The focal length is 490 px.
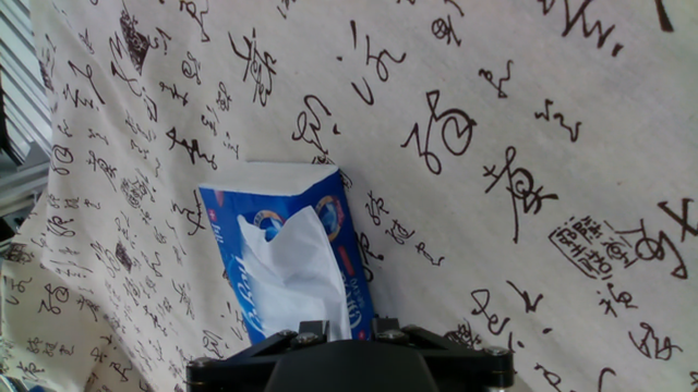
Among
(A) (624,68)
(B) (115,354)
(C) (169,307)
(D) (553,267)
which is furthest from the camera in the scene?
(B) (115,354)

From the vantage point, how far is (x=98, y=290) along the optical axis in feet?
2.195

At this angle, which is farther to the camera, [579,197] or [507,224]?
[507,224]

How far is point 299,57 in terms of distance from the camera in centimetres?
27.9

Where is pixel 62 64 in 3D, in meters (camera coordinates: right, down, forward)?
(-0.256, -0.122, 0.435)

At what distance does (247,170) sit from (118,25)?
0.157 meters

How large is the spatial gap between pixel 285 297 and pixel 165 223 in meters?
0.224

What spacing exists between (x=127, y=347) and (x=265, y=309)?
49.6cm

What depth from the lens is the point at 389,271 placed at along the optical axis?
1.000ft

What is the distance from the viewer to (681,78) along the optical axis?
0.572 feet

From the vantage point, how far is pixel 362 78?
259 millimetres

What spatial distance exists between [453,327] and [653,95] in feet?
0.544

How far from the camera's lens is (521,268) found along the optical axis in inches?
9.72

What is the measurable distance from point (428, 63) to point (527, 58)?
4.7cm

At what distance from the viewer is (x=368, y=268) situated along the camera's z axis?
315mm

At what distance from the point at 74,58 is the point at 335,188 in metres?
0.293

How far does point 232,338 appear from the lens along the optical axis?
480 millimetres

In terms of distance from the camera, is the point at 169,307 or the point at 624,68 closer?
the point at 624,68

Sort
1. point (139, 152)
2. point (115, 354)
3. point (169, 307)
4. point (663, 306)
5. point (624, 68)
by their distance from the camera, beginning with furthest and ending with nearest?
point (115, 354) → point (169, 307) → point (139, 152) → point (663, 306) → point (624, 68)

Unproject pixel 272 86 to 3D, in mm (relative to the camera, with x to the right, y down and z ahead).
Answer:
(-49, -71, 300)

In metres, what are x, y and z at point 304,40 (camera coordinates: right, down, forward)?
(-0.027, -0.090, 0.272)

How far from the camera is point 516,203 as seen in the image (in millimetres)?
234

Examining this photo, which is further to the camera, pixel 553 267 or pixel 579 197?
pixel 553 267
